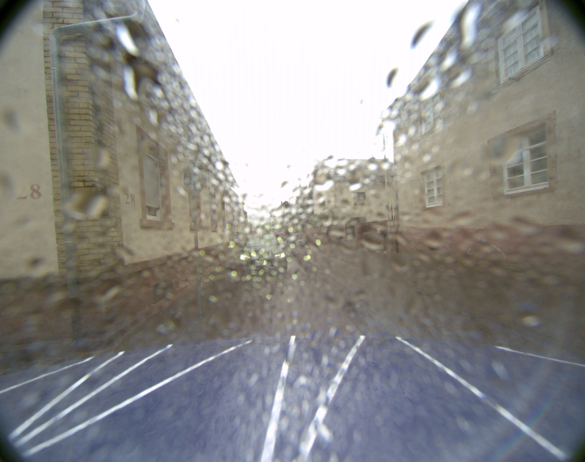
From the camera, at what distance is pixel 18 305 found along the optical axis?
108 inches

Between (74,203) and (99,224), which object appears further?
(99,224)

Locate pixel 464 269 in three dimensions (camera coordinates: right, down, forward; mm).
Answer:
(5486, 1161, 6587)

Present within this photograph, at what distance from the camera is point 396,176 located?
1010 cm

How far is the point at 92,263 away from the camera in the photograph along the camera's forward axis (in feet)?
9.51

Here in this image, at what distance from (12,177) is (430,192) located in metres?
10.9

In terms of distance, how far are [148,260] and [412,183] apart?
9944mm

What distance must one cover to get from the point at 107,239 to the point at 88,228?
0.38 metres

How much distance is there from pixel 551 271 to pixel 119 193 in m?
9.07

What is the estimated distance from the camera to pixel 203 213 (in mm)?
8657

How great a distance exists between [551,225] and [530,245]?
0.58m

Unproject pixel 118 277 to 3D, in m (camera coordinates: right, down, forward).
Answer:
(-2.88, 0.72, 3.38)

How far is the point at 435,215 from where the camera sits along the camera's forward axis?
782 cm

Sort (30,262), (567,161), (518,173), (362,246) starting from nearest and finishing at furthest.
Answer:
(30,262), (567,161), (518,173), (362,246)

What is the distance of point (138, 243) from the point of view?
4064 millimetres

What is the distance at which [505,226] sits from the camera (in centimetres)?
551

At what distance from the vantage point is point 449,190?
7160mm

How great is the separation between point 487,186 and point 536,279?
8.67 ft

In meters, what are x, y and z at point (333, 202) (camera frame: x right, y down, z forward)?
(4.07, -3.22, 21.21)

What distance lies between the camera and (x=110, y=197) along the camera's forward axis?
3.33 m

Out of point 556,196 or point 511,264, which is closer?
point 556,196

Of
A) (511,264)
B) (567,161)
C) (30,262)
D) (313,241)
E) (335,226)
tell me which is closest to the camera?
(30,262)

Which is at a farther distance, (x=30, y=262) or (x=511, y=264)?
(x=511, y=264)
